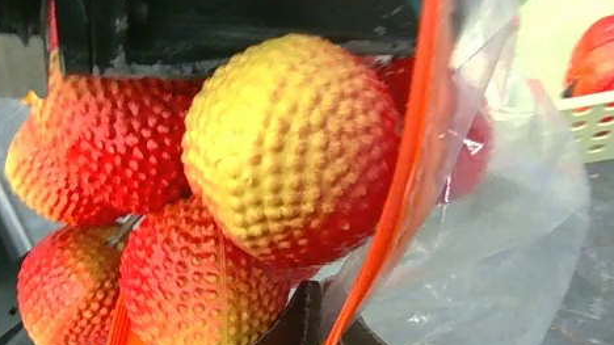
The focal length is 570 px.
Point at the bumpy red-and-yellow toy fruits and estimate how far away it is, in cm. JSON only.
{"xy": [293, 147], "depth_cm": 9.0}
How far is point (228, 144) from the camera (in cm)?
9.0
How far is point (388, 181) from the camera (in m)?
0.099
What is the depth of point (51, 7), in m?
0.085
